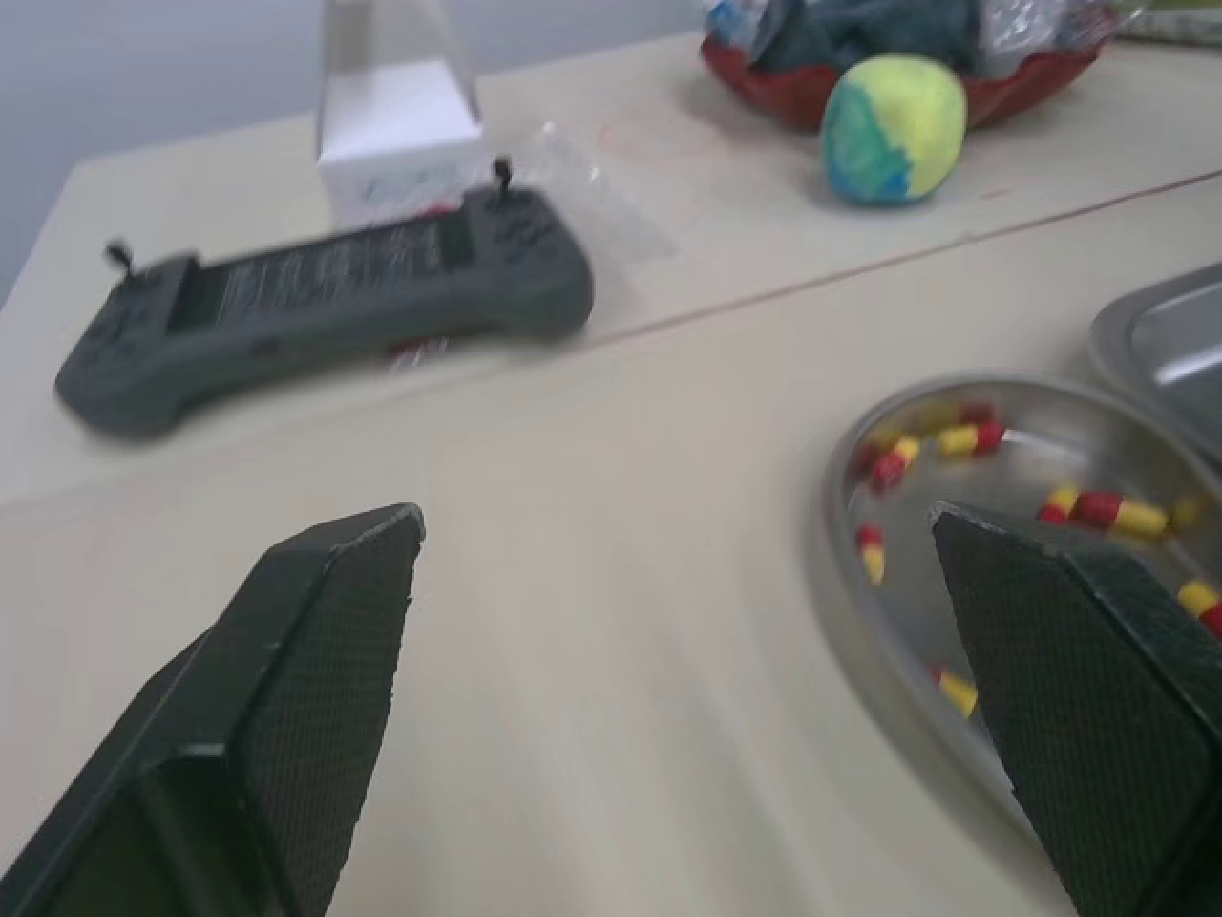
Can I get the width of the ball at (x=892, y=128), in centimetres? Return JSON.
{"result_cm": 6.7}

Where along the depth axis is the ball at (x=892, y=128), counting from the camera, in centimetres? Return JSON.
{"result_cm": 34.8}

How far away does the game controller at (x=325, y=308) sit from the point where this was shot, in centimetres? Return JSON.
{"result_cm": 30.1}

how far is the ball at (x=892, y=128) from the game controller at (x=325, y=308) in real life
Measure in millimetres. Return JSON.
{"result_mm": 269}

